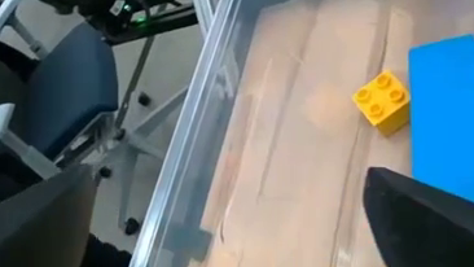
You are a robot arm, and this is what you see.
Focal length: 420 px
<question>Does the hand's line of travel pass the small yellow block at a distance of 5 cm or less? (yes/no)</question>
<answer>No.</answer>
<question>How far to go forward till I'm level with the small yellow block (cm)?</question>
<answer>17.9</answer>
